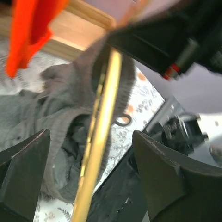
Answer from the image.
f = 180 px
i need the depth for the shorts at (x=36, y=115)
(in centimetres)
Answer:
29.7
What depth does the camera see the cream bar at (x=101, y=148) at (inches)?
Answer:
6.5
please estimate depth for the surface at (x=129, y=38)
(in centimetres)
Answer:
22.0
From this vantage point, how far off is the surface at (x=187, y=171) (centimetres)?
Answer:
6.9
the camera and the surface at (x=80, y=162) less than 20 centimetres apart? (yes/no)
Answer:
no
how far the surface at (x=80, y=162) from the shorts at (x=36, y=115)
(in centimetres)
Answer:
12.8
